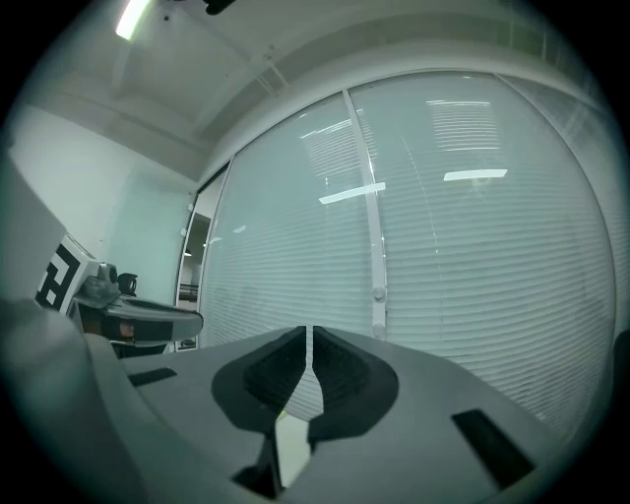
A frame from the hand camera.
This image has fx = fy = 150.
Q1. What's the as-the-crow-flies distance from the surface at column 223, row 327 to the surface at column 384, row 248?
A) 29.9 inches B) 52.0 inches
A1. A

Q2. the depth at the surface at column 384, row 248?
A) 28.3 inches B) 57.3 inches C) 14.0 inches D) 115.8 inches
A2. C

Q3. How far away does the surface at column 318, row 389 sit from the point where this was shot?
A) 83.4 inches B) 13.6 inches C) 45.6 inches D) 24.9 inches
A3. B

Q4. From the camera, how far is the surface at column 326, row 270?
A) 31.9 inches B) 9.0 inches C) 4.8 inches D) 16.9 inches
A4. D

